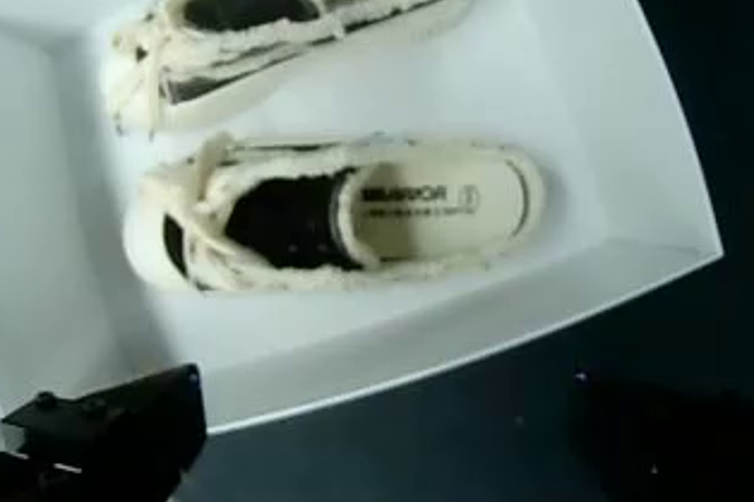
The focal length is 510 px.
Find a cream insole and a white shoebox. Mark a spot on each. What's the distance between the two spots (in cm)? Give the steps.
Cream insole: pixel (421, 210), depth ≈ 29.5 cm
White shoebox: pixel (548, 70), depth ≈ 32.3 cm
Gap in the image plane ≈ 12.9 cm
Depth gap = 32.3 - 29.5 = 2.8 cm
Total distance = √(gap in the image plane² + depth gap²) = √(12.9² + 2.8²) = 13.2 cm
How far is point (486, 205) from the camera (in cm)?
28.9
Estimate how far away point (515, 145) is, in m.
0.324
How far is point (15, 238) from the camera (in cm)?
27.2
